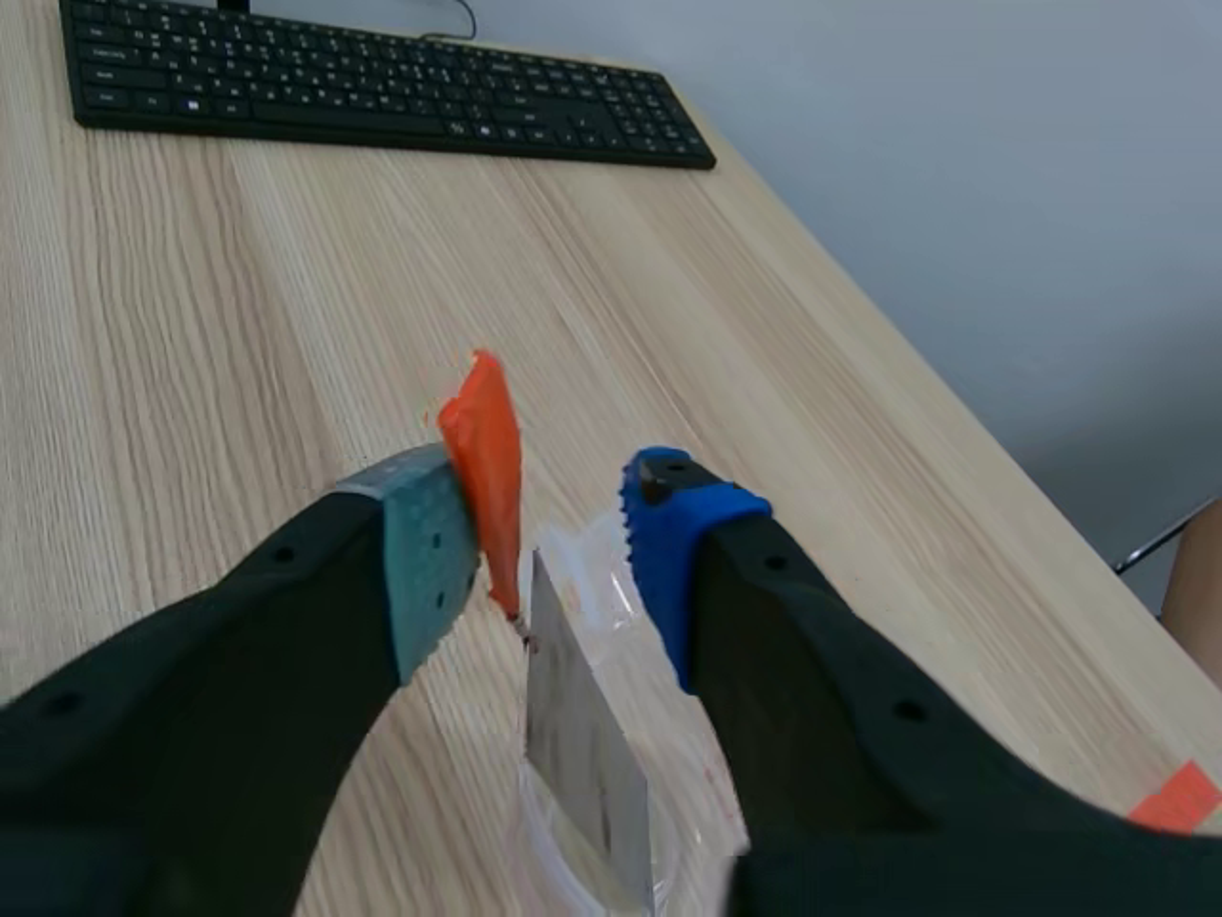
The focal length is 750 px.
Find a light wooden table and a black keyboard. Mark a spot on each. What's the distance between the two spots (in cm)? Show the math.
Light wooden table: pixel (230, 325), depth: about 33.1 cm
Black keyboard: pixel (382, 86), depth: about 46.9 cm
Gap in the image plane: about 17.6 cm
Depth gap = 46.9 - 33.1 = 13.8 cm
Distance = sqrt(gap in the image plane^2 + depth gap^2) = sqrt(17.6^2 + 13.8^2) = 22.4 cm
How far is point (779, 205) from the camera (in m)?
0.59
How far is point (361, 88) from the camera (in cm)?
46.0
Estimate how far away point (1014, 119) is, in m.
0.62
